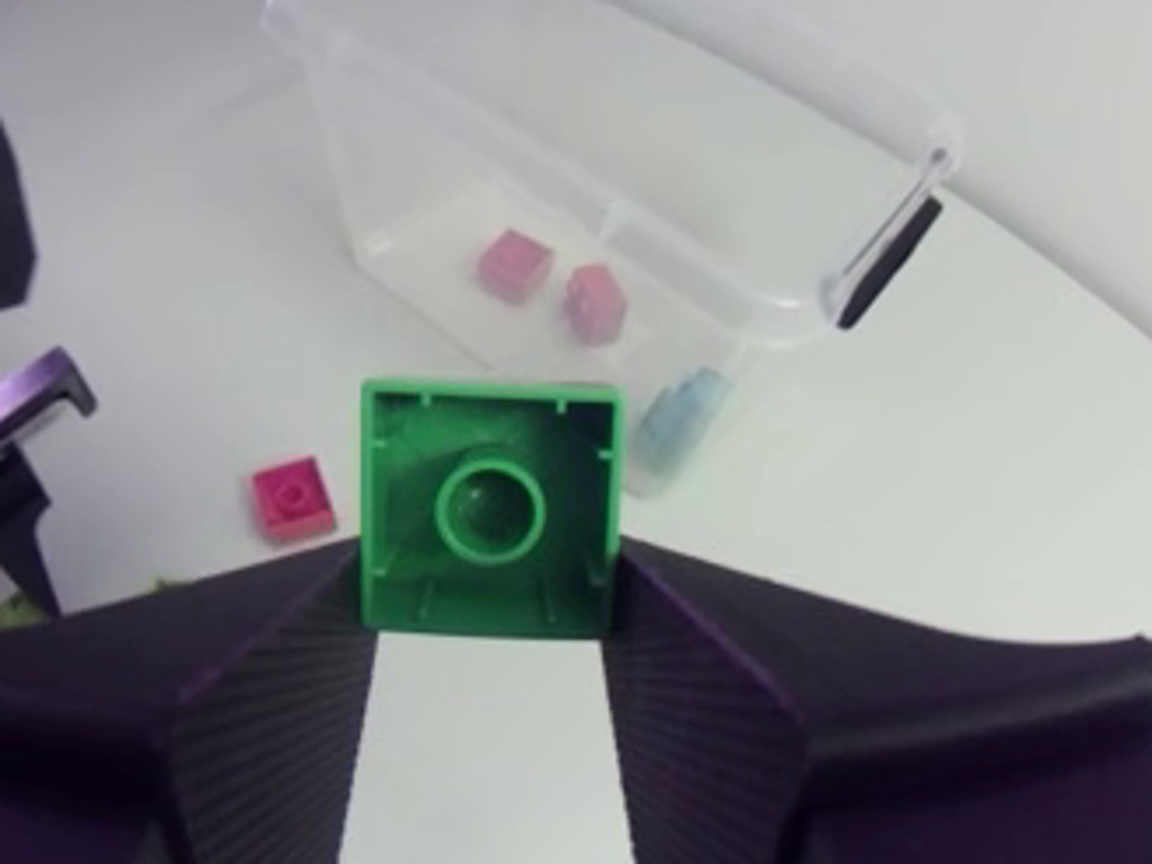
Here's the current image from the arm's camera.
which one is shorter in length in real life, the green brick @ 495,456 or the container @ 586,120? the green brick
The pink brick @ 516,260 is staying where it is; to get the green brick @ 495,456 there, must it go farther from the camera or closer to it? farther
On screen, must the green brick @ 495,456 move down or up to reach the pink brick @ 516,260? up
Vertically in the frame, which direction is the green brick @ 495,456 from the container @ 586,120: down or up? down
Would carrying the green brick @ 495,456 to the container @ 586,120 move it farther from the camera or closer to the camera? farther
